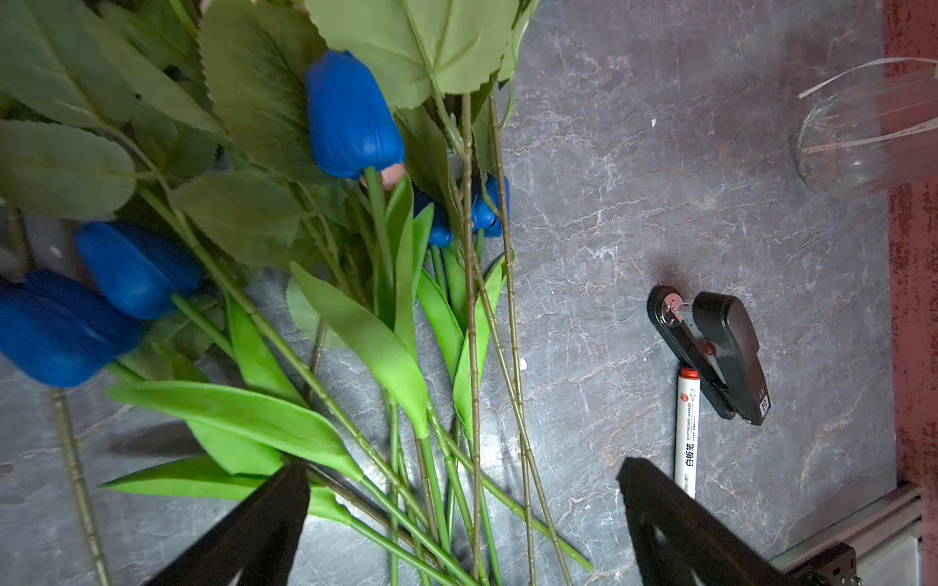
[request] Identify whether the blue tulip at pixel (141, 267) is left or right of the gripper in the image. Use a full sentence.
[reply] The blue tulip at pixel (141, 267) lies to the gripper's left.
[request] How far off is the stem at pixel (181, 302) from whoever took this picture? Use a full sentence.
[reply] The stem at pixel (181, 302) is at a depth of 6.1 inches.
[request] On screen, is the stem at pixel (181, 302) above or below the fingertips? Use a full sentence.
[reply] The stem at pixel (181, 302) appears above the fingertips in the picture.
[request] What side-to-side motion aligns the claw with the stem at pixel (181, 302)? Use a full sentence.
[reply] The side offset from the fingertips to the stem at pixel (181, 302) works out to 5.2 inches left.
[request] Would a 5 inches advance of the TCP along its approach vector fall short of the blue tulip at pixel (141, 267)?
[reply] nope
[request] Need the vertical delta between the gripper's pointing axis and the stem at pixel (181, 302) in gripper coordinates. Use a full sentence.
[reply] Viewed through the wrist-mounted camera, the stem at pixel (181, 302) is displaced vertically from the gripper's boresight by 0.6 inches up.
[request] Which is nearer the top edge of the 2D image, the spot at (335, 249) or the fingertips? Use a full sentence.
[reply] The spot at (335, 249) is nearer the top of the 2D image than the fingertips.
